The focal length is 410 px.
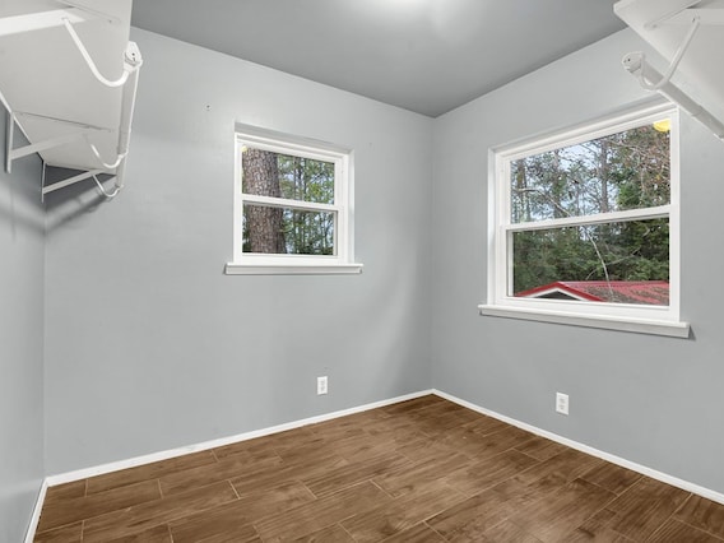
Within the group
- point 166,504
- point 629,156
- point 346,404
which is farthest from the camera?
point 346,404

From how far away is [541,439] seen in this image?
2632 millimetres

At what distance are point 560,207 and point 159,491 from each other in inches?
114

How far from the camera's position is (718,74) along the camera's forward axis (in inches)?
45.6

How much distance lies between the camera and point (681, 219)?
6.75 ft

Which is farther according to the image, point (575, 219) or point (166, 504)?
point (575, 219)

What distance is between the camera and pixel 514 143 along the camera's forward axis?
116 inches

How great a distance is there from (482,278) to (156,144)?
93.6 inches

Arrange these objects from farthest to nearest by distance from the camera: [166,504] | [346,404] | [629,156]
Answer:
[346,404]
[629,156]
[166,504]

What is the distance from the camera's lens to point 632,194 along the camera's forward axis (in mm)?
2343

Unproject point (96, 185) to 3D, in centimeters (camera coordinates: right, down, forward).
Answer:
(-142, -46, 223)

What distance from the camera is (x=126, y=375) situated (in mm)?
2310

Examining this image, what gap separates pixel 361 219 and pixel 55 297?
6.42ft

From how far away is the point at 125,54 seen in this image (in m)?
1.07

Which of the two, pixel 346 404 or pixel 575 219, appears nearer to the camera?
pixel 575 219

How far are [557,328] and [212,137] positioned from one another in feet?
8.24

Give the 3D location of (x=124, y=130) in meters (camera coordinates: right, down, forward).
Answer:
(-0.86, -0.51, 1.50)

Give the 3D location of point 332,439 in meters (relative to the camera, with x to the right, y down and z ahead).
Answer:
(-0.19, 1.10, 2.67)

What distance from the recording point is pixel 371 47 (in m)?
2.49

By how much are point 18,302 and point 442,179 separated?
290cm

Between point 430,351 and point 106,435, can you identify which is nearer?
point 106,435

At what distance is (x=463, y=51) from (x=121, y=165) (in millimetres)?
2033

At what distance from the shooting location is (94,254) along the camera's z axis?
7.30 ft
